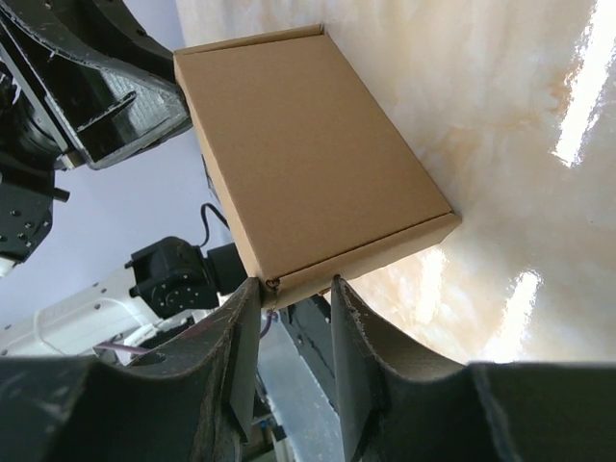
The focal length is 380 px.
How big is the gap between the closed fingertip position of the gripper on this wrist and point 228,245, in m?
0.349

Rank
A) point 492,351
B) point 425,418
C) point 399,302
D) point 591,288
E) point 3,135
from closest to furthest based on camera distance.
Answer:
point 425,418, point 591,288, point 492,351, point 399,302, point 3,135

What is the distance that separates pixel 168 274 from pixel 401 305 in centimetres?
28.7

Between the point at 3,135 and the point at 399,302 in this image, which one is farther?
the point at 3,135

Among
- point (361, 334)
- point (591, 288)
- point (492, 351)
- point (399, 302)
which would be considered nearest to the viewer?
point (361, 334)

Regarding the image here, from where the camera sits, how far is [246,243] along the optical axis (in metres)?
0.144

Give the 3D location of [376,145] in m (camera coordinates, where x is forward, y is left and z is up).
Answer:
(0.170, -0.031, 0.040)

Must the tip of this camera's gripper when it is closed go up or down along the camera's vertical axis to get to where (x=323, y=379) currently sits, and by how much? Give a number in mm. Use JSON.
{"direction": "down", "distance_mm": 133}

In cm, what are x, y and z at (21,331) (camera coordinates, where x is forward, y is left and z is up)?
(40.8, 31.3, -10.7)

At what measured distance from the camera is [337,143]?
0.549 feet

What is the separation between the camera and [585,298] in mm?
117

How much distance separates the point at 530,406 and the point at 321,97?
0.169m

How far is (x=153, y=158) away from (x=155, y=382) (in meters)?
0.704

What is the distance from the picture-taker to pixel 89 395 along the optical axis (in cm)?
3.2

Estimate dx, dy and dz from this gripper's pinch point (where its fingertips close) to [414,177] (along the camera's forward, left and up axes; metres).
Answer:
(0.014, -0.050, 0.045)

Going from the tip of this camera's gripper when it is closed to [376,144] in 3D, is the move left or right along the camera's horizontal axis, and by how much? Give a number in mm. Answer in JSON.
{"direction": "right", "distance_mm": 35}

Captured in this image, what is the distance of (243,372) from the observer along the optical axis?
85mm

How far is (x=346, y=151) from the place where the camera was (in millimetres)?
166

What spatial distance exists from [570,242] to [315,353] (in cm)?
31.5

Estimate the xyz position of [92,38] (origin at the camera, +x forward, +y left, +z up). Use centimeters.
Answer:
(23.4, 13.5, 12.3)

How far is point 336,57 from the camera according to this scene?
0.196 metres

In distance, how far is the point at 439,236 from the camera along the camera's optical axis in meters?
0.161

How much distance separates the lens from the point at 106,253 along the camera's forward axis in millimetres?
717

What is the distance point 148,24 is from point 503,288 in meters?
0.627

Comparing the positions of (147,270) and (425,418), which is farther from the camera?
(147,270)

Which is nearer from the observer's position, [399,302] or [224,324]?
[224,324]
